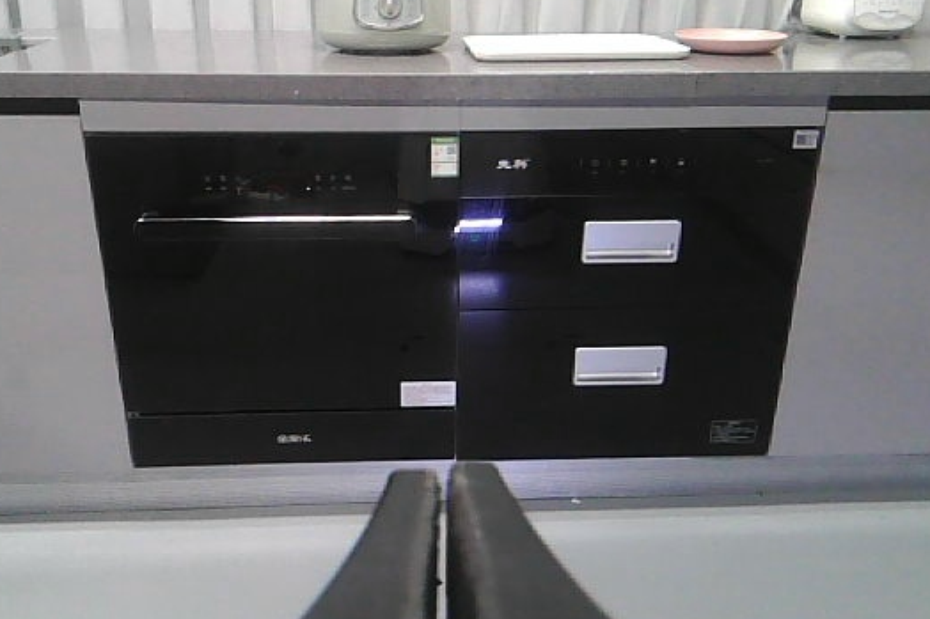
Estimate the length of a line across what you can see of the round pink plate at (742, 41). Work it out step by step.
Actual size ~ 17.9 cm
Opposite edges: (680, 41), (785, 41)
Apparent size = 785 - 680 = 105 px
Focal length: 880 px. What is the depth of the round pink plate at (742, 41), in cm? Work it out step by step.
Distance from the camera = focal length * actual size / apparent size = 880 * 17.9 / 105 = 150.0 cm
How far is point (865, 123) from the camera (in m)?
1.427
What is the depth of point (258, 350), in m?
1.528
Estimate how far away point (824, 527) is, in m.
1.632
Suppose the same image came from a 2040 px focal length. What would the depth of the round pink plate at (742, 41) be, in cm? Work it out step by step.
Distance from the camera = focal length * actual size / apparent size = 2040 * 17.9 / 105 = 347.8 cm
